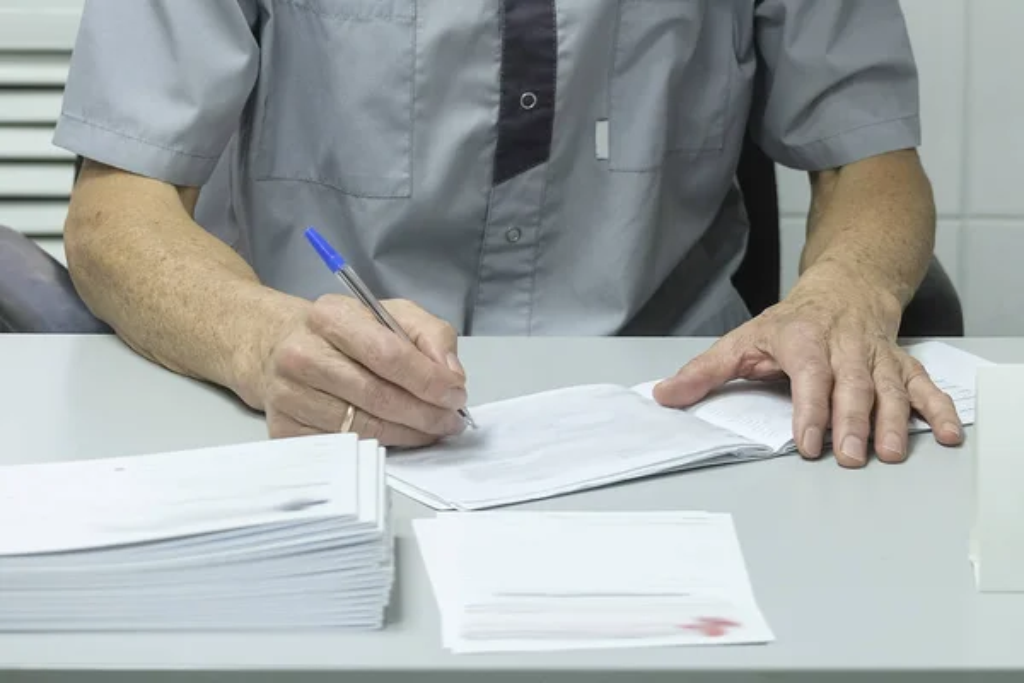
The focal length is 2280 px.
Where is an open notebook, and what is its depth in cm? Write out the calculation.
Position in the image: (623, 439)
Edge pixels: (393, 475), (987, 362)
Size in pixels = sqrt((987 - 393)^2 + (475 - 362)^2) = 605 px
Real size: about 33.7 cm
Distance from the camera = focal length * real size / size in pixels = 2280 * 33.7 / 605 = 127.0 cm
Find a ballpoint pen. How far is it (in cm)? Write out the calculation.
Position in the image: (362, 292)
Edge pixels: (308, 227), (475, 427)
Size in pixels = sqrt((475 - 308)^2 + (427 - 227)^2) = 261 px
Real size: about 14.3 cm
Distance from the camera = focal length * real size / size in pixels = 2280 * 14.3 / 261 = 124.9 cm
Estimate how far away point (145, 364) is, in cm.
145.4
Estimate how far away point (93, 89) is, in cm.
156.8
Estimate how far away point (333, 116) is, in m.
1.622
